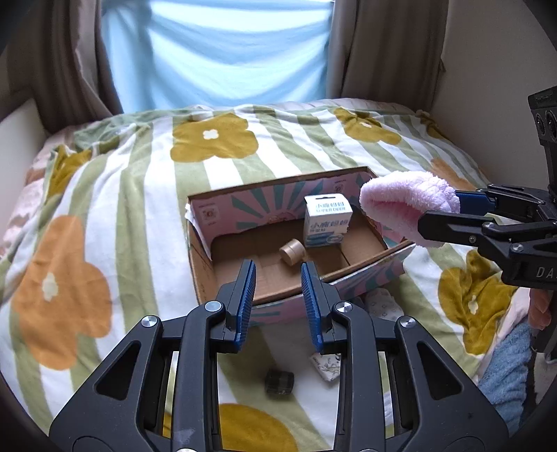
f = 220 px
### Which one is farther, camera-wise: the small tan roll or the black cylinder?
The small tan roll.

### What's the camera depth reading for the pink cardboard box (cm)? Write numbers in words.
Twenty-seven centimetres.

### is the small tan roll thinner than 1.7 centimetres across
No.

### The white carton is how far from the camera (cm)? Write numbers in words.
Thirty-one centimetres.

